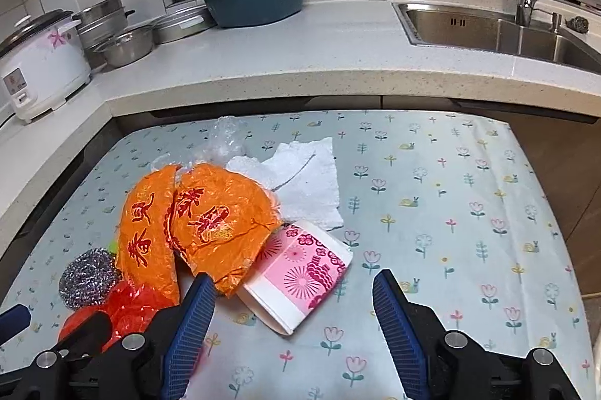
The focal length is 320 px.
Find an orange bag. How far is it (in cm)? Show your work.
Position in the image: (224, 217)
Endpoints: (187, 264), (247, 177)
Size in the image = √((247 - 187)² + (264 - 177)²) = 106 px
True size ≈ 8.8 cm
Depth = focal length · true size / size in the image = 320 · 8.8 / 106 = 26.6 cm
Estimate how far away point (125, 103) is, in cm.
51.8
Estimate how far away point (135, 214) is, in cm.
28.0
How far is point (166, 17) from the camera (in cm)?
80.4
